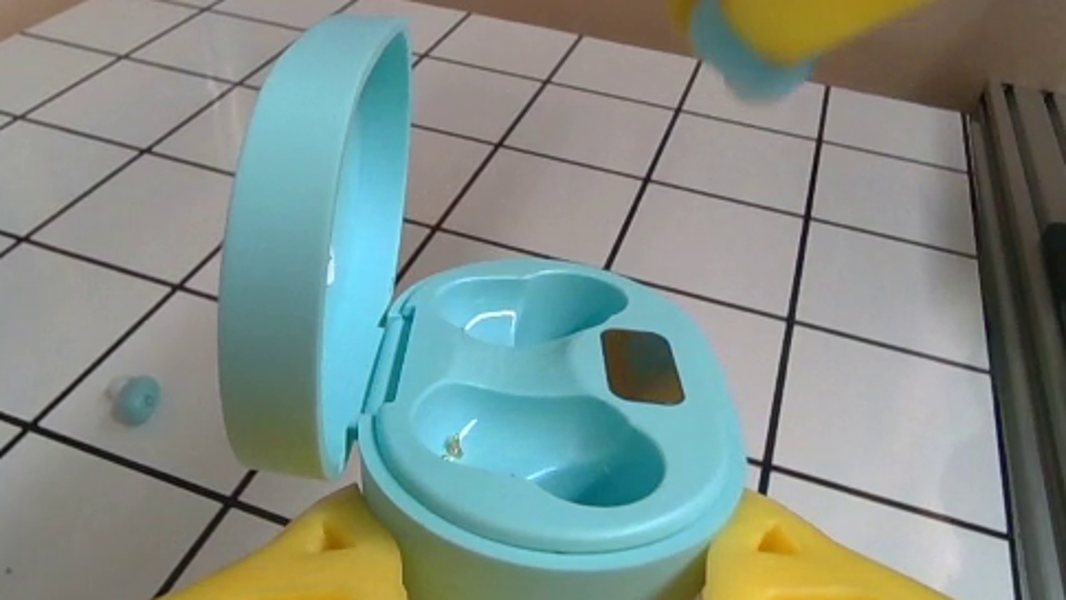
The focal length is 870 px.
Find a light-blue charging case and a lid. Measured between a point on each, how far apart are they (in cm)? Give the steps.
Light-blue charging case: pixel (539, 414), depth ≈ 9.2 cm
Lid: pixel (324, 161), depth ≈ 8.1 cm
Gap across the image ≈ 3.3 cm
Depth gap = 9.2 - 8.1 = 1.1 cm
Straight-line distance = √(gap across the image² + depth gap²) = √(3.3² + 1.1²) = 3.5 cm
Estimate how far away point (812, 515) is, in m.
0.354
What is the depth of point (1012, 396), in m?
0.415
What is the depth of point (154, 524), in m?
0.335
